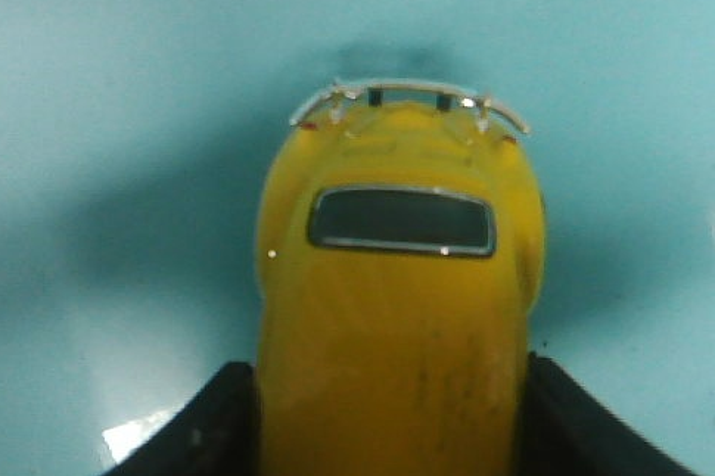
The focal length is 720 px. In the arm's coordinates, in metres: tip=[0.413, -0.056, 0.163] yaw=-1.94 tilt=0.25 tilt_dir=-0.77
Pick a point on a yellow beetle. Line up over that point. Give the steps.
Yellow beetle: pixel (403, 224)
Where the gripper would land: (383, 449)
Offset right in the image ≈ 0.002 m
Offset up in the image ≈ 0.036 m
Image right, in the arm's axes = (cos(yaw), sin(yaw)) = (cos(-1.94), sin(-1.94)) = (-0.361, -0.933)
Image up, in the arm's axes = (-sin(yaw), cos(yaw)) = (0.933, -0.361)
Move = offset right · image right + offset up · image up = 0.002 · (-0.361, -0.933) + 0.036 · (0.933, -0.361) = (0.033, -0.015) m
New position = tip + move = (0.413, -0.056) + (0.033, -0.015) = (0.446, -0.071) m
Distance to move = √(0.033² + (-0.015)²) = 0.036 m
Lined up already (within 0.02 m)? 0.036 ≥ 0.02, so no
